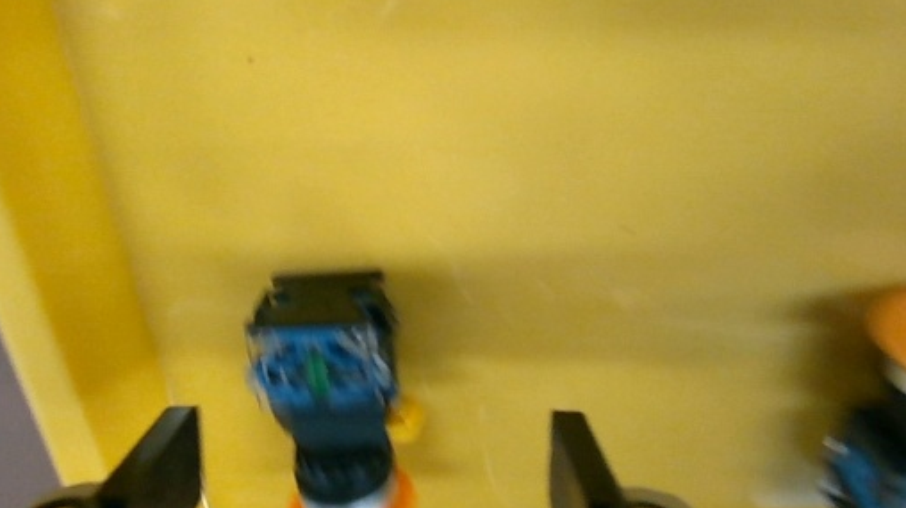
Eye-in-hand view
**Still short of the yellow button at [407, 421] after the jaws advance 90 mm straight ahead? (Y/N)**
N.

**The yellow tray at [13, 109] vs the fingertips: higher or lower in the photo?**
Higher.

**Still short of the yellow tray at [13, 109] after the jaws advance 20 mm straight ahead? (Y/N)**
N.

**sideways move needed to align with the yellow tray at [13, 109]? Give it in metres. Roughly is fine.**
Left by 0.09 m.

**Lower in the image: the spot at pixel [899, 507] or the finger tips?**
The spot at pixel [899, 507].

